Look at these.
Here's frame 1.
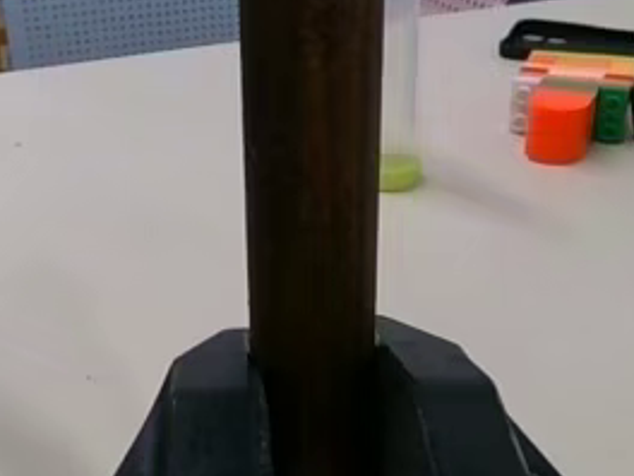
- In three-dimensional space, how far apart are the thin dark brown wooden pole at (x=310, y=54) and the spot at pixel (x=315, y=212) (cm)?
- 1.3cm
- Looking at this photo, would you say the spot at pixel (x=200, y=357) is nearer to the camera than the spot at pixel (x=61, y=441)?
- yep
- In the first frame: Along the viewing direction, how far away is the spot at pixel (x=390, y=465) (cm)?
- 8.3cm
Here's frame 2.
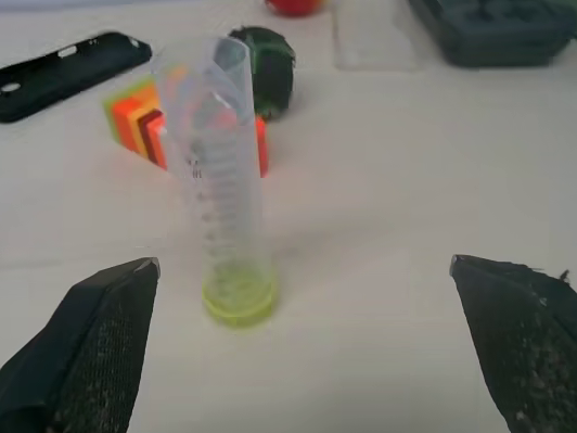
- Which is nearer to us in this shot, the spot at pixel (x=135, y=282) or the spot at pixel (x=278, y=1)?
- the spot at pixel (x=135, y=282)
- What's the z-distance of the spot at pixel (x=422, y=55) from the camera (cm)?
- 38.8cm
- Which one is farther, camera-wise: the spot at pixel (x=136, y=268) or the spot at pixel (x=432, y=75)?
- the spot at pixel (x=432, y=75)
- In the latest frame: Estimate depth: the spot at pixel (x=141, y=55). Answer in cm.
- 40.1cm
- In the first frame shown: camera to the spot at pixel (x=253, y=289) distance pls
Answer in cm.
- 8.6cm
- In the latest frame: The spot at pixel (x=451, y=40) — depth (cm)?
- 36.5cm
